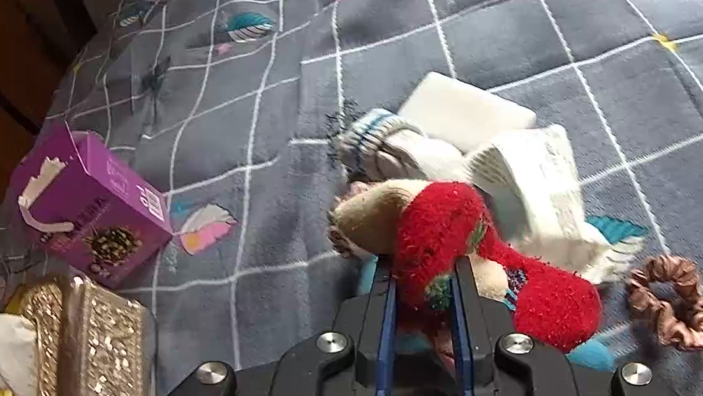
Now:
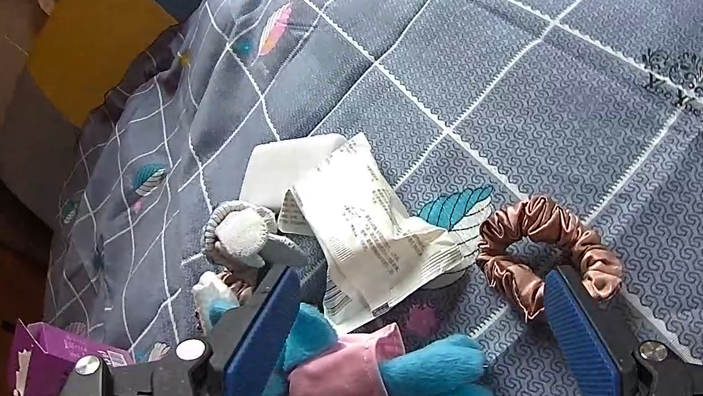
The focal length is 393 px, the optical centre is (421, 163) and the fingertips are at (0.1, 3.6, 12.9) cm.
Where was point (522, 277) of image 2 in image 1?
[667, 313]
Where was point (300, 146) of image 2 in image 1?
[486, 100]
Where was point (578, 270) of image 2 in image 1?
[688, 320]
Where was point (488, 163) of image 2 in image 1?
[649, 209]
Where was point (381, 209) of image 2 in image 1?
[577, 209]
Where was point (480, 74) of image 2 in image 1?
[662, 133]
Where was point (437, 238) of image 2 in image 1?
[605, 252]
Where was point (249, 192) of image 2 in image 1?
[414, 113]
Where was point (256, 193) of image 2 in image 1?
[425, 119]
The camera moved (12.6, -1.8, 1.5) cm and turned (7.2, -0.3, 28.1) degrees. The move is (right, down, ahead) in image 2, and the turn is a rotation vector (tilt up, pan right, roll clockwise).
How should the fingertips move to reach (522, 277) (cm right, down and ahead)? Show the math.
In image 1: (667, 313)
Lens distortion: too large to triangulate
Depth ≈ 15.4 cm
Right of the camera ≈ 4.2 cm
Down from the camera ≈ 4.7 cm
From the fingertips = (right, down, depth) − fingertips = (4.2, 4.7, 15.4) − (0.1, 3.6, 12.9) = (4.1, 1.1, 2.5) cm
Between the fingers? no
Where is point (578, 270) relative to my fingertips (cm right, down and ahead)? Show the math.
In image 1: (688, 320)
Lens distortion: too large to triangulate
Depth ≈ 16.3 cm
Right of the camera ≈ 7.2 cm
Down from the camera ≈ 4.9 cm
From the fingertips = (right, down, depth) − fingertips = (7.2, 4.9, 16.3) − (0.1, 3.6, 12.9) = (7.1, 1.3, 3.4) cm
Between the fingers? no
